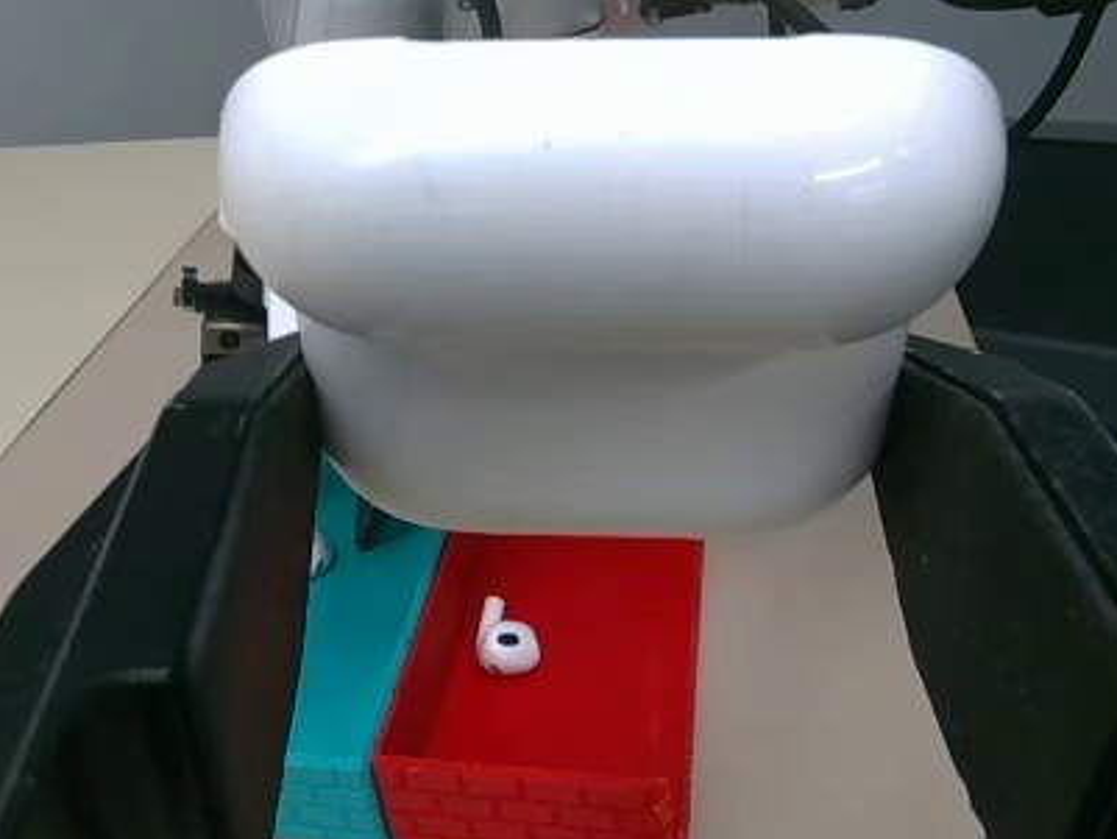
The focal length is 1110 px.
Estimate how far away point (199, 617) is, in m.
0.063
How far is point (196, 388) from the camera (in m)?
0.087
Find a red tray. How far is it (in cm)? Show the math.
Location: (580, 740)
Edge pixels: (392, 701), (690, 710)
Size in the image = √((690 − 392)² + (710 − 701)²) = 298 px
Physical size ≈ 7.5 cm
Distance = focal length × physical size ÷ size in the image = 1110 × 7.5 ÷ 298 = 27.9 cm
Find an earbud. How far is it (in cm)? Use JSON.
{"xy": [505, 642], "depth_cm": 29.4}
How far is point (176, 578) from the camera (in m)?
0.065
